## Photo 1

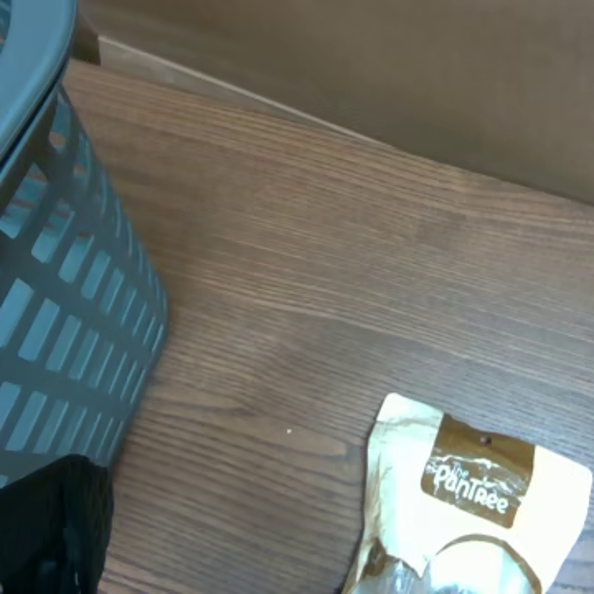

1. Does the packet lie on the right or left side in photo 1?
right
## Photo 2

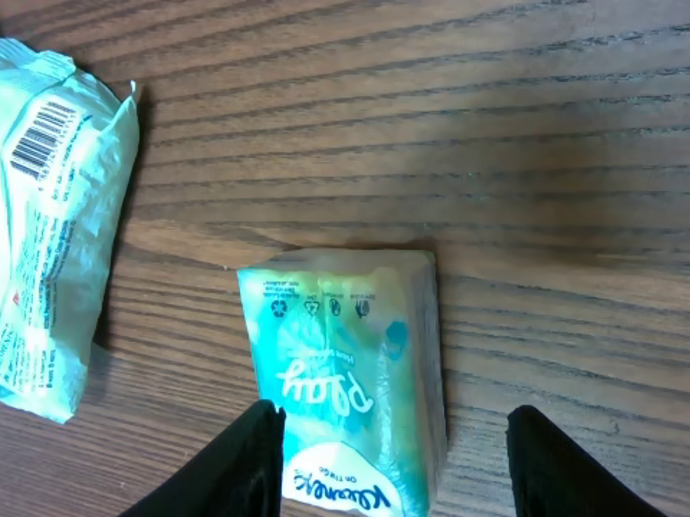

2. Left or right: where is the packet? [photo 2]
left
